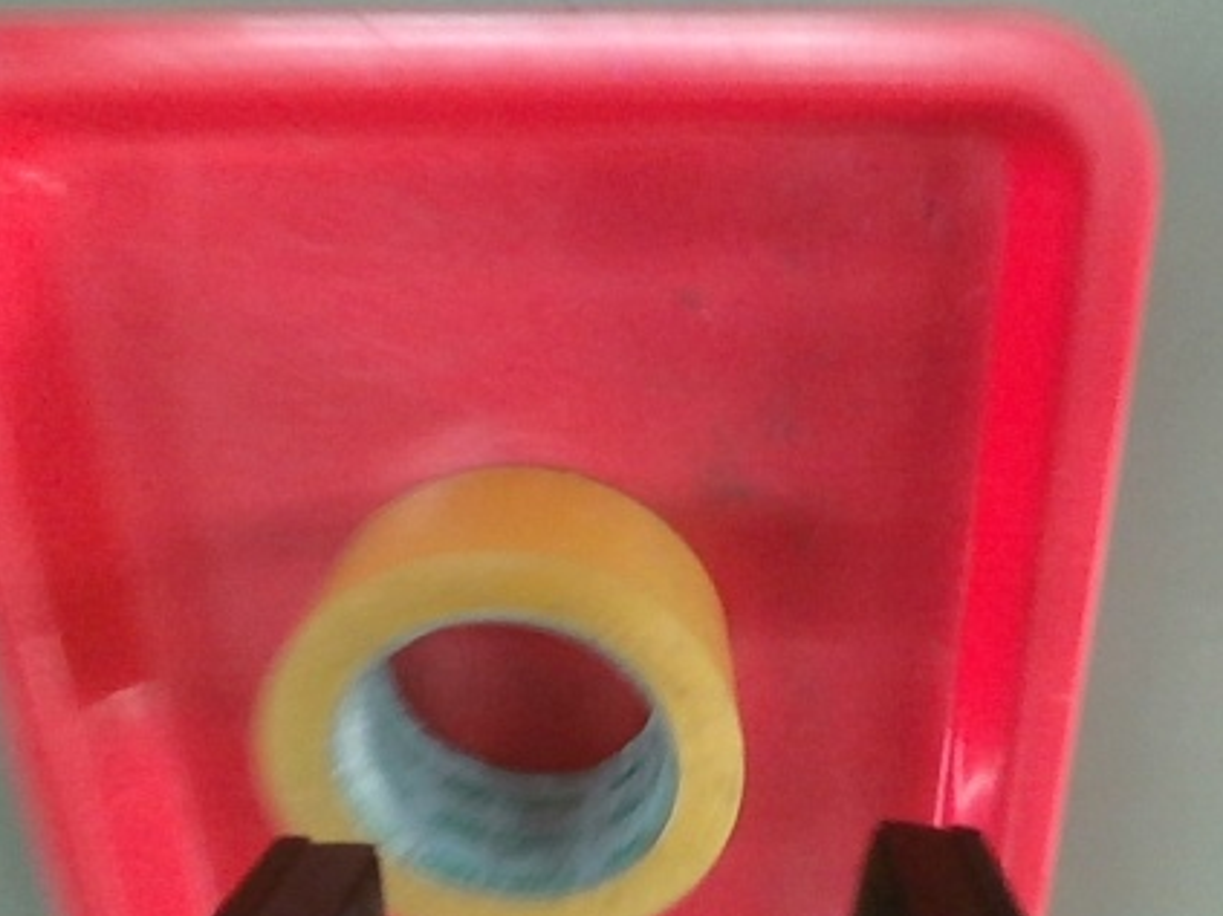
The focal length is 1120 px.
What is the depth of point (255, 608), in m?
0.29
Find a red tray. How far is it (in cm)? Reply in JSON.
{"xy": [232, 278], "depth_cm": 25.7}
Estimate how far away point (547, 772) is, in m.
0.32
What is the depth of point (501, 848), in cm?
28.8
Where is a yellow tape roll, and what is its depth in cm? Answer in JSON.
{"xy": [507, 859], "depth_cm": 28.5}
